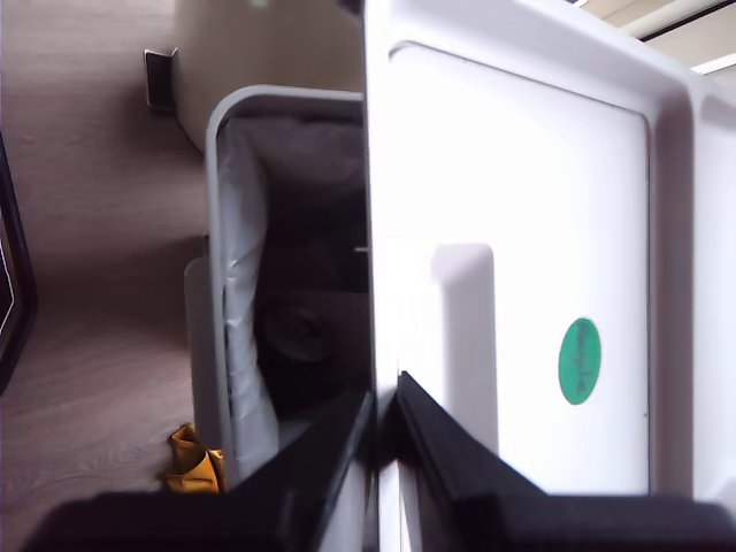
Operator: depth from camera for pixel x=712, y=39
I need it in cm. Just the number.
Robot: 49.2
Operator: Looking at this photo, what's the depth of pixel x=185, y=534? I need it in cm. Just the number.
Robot: 5.2
Operator: What distance separates pixel x=606, y=85 from the camera? I need it in cm. Just the number.
Robot: 21.3
